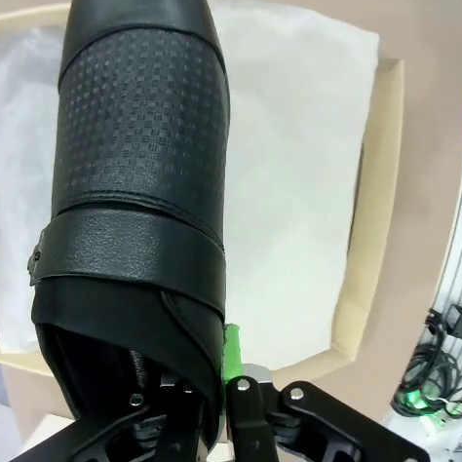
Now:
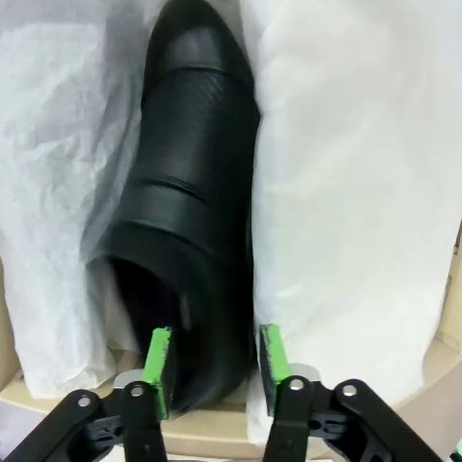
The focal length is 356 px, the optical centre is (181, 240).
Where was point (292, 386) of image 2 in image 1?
on the gripper
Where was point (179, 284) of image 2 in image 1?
moved
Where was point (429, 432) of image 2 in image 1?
hidden
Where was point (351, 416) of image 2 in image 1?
on the gripper
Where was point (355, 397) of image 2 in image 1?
on the gripper
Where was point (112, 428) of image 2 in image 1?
on the gripper
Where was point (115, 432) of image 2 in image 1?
on the gripper
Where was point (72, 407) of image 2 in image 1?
on the gripper
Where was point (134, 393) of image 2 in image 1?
on the gripper
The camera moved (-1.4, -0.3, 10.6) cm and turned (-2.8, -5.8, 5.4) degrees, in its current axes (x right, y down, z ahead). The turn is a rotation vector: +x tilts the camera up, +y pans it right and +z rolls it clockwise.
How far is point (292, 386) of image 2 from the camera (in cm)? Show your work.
Match in image 1: it moves with the camera, so can't triangulate
Depth by eye ≈ 9.8 cm
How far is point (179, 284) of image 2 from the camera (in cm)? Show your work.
Match in image 1: it moved, so can't triangulate
Depth by eye ≈ 15.1 cm
